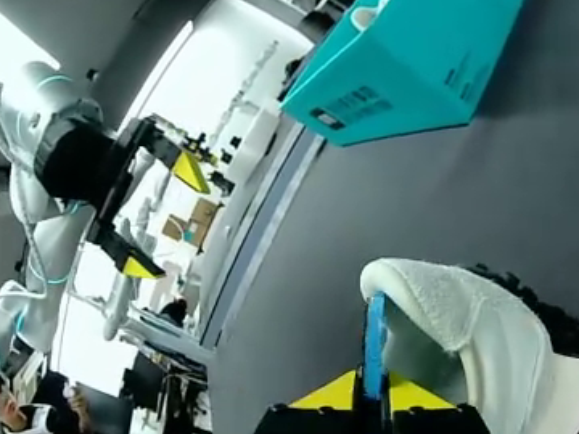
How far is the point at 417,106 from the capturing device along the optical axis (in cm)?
32.4

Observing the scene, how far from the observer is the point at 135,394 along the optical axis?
3877 mm

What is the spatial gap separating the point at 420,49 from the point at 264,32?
4855 millimetres

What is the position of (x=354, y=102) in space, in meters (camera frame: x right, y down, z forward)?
(0.076, -0.145, 0.403)

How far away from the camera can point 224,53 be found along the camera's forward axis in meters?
4.36

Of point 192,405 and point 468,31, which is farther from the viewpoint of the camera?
point 192,405

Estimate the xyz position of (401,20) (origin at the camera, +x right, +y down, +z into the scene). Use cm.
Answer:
(8.8, -18.2, 25.7)

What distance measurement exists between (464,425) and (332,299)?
12.76 inches

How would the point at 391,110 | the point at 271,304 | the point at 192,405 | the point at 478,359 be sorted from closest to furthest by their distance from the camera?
1. the point at 478,359
2. the point at 391,110
3. the point at 271,304
4. the point at 192,405

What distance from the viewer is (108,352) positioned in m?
4.48

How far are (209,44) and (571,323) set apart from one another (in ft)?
16.65

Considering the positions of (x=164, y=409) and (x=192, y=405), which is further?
(x=192, y=405)

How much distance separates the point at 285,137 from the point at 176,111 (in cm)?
347.2

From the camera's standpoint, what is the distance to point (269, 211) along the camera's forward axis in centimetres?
119.9

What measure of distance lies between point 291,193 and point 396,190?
45.6 centimetres

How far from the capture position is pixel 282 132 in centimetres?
165.5

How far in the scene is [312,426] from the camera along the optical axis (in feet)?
0.23

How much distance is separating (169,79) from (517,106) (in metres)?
4.86

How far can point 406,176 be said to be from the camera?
357 millimetres

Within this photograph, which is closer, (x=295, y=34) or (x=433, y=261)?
(x=433, y=261)

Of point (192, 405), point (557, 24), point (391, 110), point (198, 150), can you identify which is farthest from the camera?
point (192, 405)

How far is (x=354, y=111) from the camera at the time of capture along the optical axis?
1.419 ft

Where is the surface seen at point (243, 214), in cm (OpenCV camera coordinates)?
(-19.4, -1.2, 141.9)
